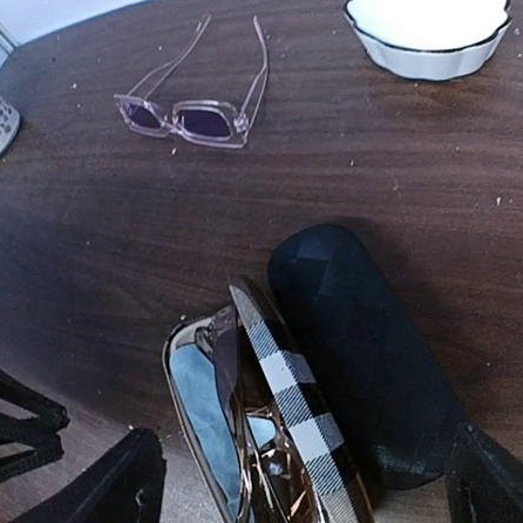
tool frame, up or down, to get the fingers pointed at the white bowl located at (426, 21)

up

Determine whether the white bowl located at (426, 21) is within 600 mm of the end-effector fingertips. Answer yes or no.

Yes.

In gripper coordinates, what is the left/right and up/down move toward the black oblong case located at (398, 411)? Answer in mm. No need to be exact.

right: 47, down: 60

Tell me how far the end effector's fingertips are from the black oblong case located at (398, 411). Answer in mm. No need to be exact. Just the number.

101

